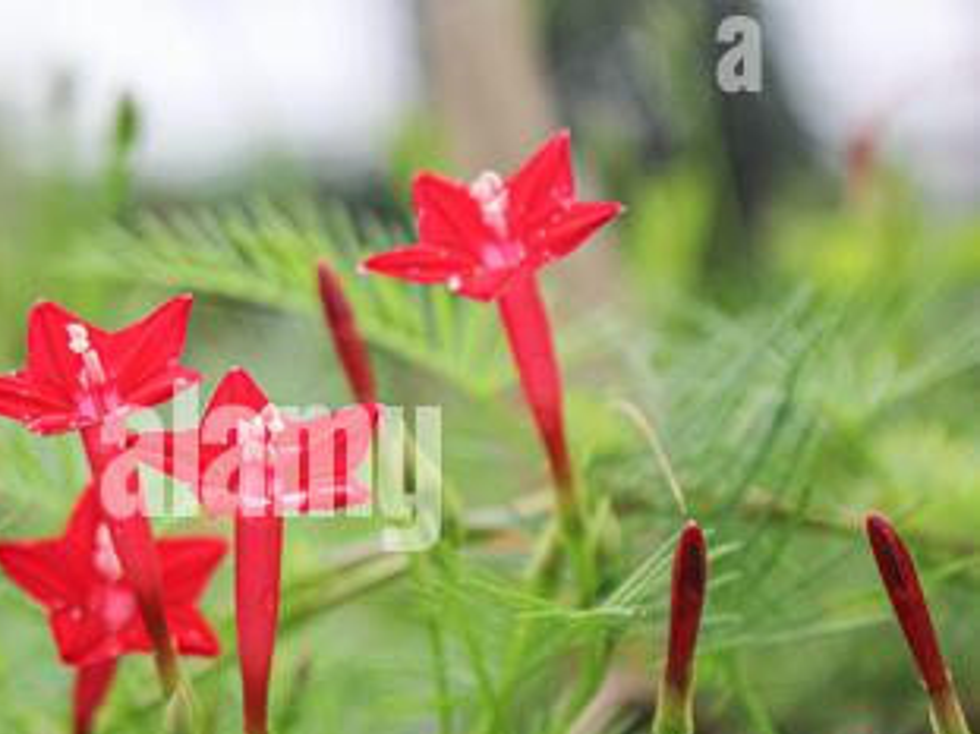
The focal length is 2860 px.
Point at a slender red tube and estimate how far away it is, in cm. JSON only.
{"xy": [133, 549], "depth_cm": 27.1}
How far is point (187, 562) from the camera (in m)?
0.29
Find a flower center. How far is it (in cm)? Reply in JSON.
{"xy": [259, 455], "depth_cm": 26.2}
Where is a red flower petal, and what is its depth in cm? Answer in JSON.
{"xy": [14, 401], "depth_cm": 26.3}
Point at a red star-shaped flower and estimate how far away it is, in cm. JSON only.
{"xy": [259, 502], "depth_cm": 26.0}
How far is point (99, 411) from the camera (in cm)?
26.5
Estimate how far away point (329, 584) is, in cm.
33.8
